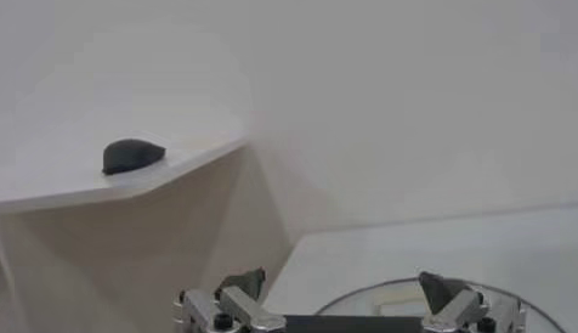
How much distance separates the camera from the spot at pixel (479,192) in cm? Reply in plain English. Around 68.9cm.
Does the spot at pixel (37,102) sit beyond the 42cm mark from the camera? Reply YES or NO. YES
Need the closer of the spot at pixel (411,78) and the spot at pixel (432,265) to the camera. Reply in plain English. Going with the spot at pixel (432,265).
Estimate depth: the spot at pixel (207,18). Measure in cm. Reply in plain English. About 72.2cm from the camera.
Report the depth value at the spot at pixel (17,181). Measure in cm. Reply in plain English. About 71.6cm from the camera.
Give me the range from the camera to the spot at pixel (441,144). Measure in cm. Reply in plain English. 68.4cm.
